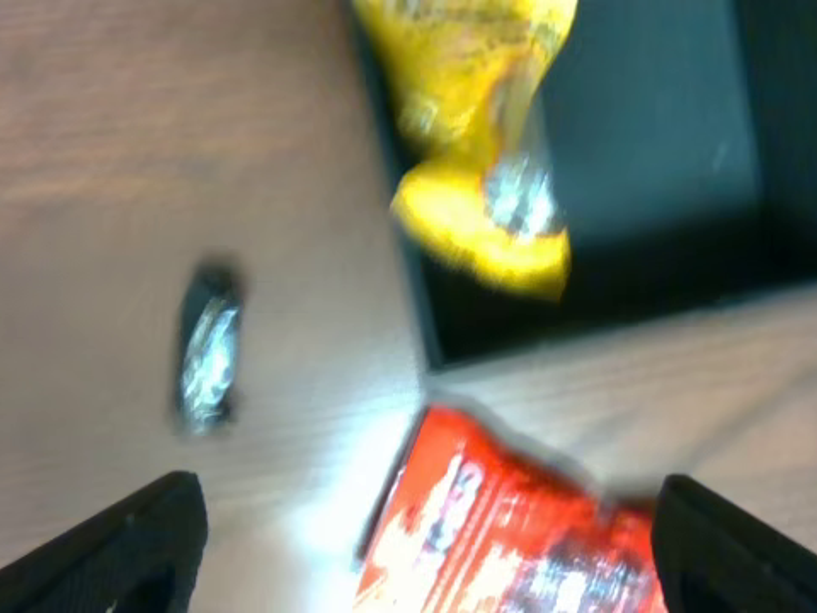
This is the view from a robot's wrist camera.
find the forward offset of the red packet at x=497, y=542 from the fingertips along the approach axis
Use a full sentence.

The along-axis distance from the fingertips to the red packet at x=497, y=542 works out to 5.8 in.

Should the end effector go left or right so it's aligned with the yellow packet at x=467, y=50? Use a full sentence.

With respect to the fingers, the yellow packet at x=467, y=50 is located on the right.

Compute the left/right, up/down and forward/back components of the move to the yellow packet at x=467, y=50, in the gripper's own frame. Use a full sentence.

In the end effector's own frame, reaching the yellow packet at x=467, y=50 takes a move of 0.7 in right, 2.7 in up and 6.6 in forward.

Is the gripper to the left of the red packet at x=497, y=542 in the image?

yes

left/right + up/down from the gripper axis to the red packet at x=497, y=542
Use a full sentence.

To center the red packet at x=497, y=542 on the tool axis, the gripper moves 1.6 in right and 7.1 in down.

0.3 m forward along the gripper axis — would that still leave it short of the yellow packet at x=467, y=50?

no

